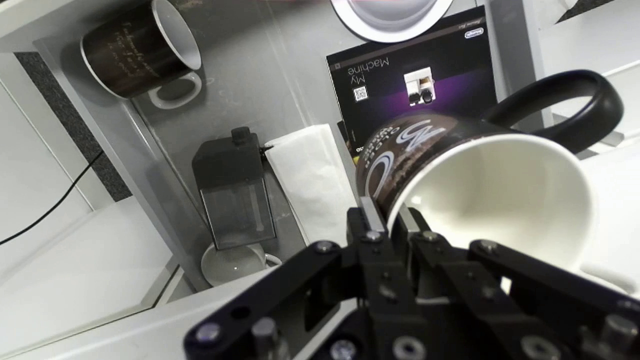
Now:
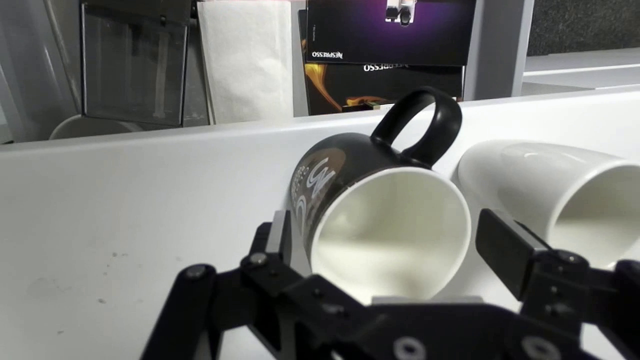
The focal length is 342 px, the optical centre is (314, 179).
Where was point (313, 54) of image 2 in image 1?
[357, 150]
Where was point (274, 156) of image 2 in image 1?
hidden
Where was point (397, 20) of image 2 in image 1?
[420, 101]
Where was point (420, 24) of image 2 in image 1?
[443, 97]
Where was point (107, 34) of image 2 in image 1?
[217, 200]
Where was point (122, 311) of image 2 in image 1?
out of view
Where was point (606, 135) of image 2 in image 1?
[622, 200]
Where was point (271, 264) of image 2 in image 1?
on the gripper
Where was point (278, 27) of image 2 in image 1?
[325, 144]
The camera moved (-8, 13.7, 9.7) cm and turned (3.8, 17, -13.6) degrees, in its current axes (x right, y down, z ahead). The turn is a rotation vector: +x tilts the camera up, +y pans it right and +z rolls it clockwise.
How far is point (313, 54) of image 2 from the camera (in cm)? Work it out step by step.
Match in image 1: (357, 150)
Lens distortion: small
Without the rotation = (357, 150) rotated by (-3.8, -17, 13.6) degrees = (259, 171)
Disparity in y = 171 - 54 = 117 px
Pixels from centre = 171 - 179 = -8 px
Depth = (focal length * move down - pixels from centre * move ahead) / disparity = (342 * 13.7 - (-8) * 9.7) / 117 = (4685.4 - (-77.6)) / 117 = 4763 / 117 = 40.7 cm
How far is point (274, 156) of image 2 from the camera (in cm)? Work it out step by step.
Match in image 1: hidden, so can't triangulate
Depth by eye ~ 24.3 cm
